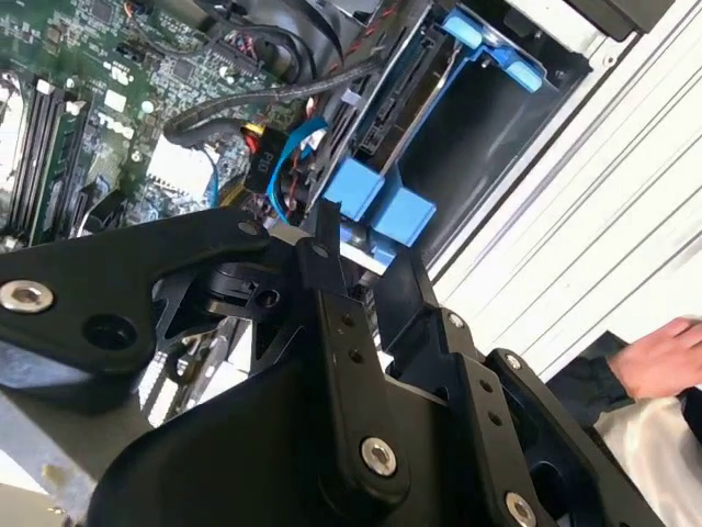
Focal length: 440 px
How far back from the lens is the spot at x=181, y=379 (metres)? Answer in a sentence.

The camera depth at the spot at x=181, y=379 is 0.397 metres.

Which object lies further away from the lens, the spot at x=512, y=243 or the spot at x=148, y=256? Answer in a sentence.

Of the spot at x=512, y=243 and the spot at x=148, y=256, the one farther from the camera is the spot at x=512, y=243.

what is distance between the spot at x=214, y=83 and the spot at x=569, y=282
In metres, please. Answer in a sentence.

The distance from the spot at x=214, y=83 to the spot at x=569, y=282 is 0.365 metres.

What's the depth of the spot at x=504, y=159 in this frame (metres)? Answer in a sentence.

Along the camera's viewing axis, the spot at x=504, y=159 is 0.208 metres out.

What's the distance from my viewpoint to the spot at x=569, y=282 (metres)? Answer in a sentence.

Relative to the camera, the spot at x=569, y=282 sits at a depth of 0.424 metres.

For this image, determine the depth of the spot at x=214, y=83. In metres, please. Answer in a sentence.

The distance between the lens and the spot at x=214, y=83 is 0.310 metres.

Estimate how far the spot at x=596, y=116 lies from the spot at x=148, y=256 in the physical scene. In metres, please. Answer in a sentence.

The distance separating the spot at x=148, y=256 and the spot at x=596, y=116 is roughly 0.366 metres.

